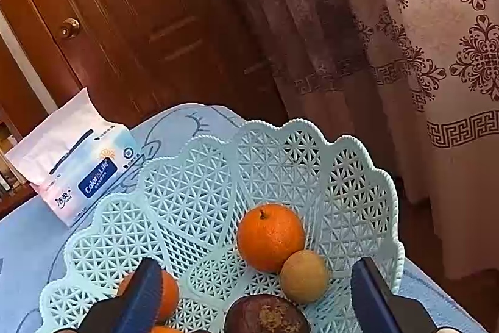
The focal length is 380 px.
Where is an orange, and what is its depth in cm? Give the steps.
Pixel: (269, 232)
Endpoints: (244, 259), (293, 212)
Size in the image = √((293 − 244)² + (259 − 212)²) = 68 px
True size ≈ 4.0 cm
Distance = focal length × true size ÷ size in the image = 380 × 4.0 ÷ 68 = 22.4 cm
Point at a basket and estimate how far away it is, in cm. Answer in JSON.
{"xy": [181, 214], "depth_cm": 27.1}
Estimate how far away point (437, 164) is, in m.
0.642
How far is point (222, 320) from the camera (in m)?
0.207
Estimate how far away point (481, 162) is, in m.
0.595
